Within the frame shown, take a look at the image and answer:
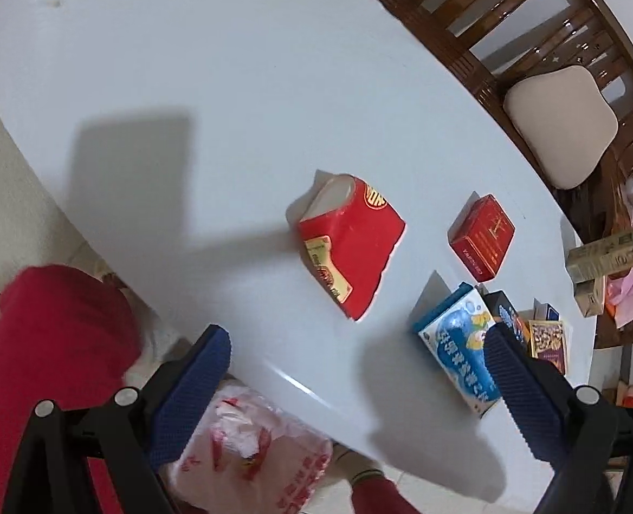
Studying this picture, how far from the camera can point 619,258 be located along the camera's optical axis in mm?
336

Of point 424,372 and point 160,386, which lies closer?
point 160,386

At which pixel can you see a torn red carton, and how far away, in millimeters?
(351, 239), 235 millimeters

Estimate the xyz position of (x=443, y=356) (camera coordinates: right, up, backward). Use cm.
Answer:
(10.1, -8.3, -24.8)

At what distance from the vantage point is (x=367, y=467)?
64.2 cm

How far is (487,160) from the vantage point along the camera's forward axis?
0.388 meters

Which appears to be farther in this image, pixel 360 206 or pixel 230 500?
pixel 230 500

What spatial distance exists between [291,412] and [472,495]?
22.6 cm

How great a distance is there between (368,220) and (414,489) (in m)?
0.922

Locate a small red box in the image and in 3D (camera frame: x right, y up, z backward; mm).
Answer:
[482, 236], at (166, 19, -304)

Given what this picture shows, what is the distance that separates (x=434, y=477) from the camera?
9.49 inches

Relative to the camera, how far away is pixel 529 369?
0.076m

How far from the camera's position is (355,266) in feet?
0.772

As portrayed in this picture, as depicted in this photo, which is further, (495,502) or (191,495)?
(191,495)

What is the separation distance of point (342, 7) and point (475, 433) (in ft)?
1.714

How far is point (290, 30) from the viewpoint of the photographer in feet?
0.963

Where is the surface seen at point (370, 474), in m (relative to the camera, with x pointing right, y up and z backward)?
(0.105, -0.488, -0.619)

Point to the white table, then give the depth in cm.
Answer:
(186,77), 23.2 cm

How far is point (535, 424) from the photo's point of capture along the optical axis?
0.219ft

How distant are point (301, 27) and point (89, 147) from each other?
0.829 feet
